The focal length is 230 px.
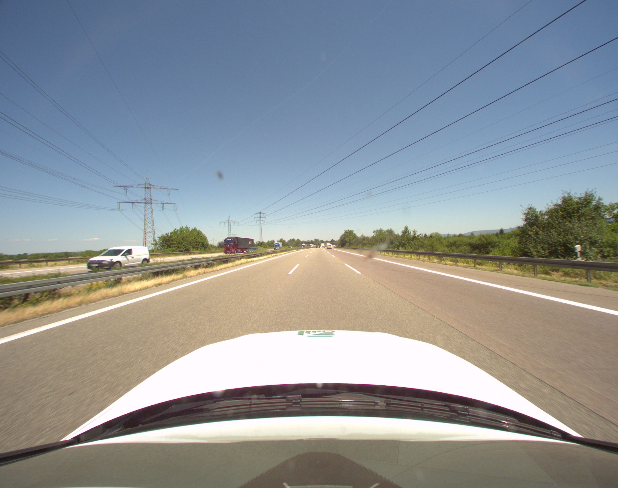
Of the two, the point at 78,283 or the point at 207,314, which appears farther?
the point at 78,283

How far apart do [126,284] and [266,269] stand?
7.66 metres

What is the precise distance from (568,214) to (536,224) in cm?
151

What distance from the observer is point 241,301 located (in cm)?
640

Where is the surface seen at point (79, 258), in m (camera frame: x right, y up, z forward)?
(-25.52, -1.68, 25.26)

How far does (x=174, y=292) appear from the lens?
26.4ft

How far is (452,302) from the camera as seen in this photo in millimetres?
5891

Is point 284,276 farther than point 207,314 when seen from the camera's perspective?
Yes

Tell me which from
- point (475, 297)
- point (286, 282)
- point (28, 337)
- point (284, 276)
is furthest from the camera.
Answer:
point (284, 276)

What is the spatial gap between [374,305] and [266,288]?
398cm

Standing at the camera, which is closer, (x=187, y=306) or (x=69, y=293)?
(x=187, y=306)

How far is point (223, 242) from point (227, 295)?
250 feet

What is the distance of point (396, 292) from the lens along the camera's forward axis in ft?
23.8

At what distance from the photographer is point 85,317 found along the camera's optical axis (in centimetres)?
527

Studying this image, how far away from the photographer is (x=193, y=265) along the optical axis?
47.4 ft

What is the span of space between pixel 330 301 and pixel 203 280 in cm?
719

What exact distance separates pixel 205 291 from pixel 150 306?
73.6 inches

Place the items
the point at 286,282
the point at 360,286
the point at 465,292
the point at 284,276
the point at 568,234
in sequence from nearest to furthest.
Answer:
the point at 465,292 < the point at 360,286 < the point at 286,282 < the point at 284,276 < the point at 568,234

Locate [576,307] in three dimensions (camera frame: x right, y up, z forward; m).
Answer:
(5.99, -1.45, 5.25)

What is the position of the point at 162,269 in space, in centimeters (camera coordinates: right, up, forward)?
(-748, -132, 1147)

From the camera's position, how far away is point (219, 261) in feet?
60.1

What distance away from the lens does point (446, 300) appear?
6075 millimetres

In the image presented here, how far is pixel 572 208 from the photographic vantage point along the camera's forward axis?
1290 centimetres
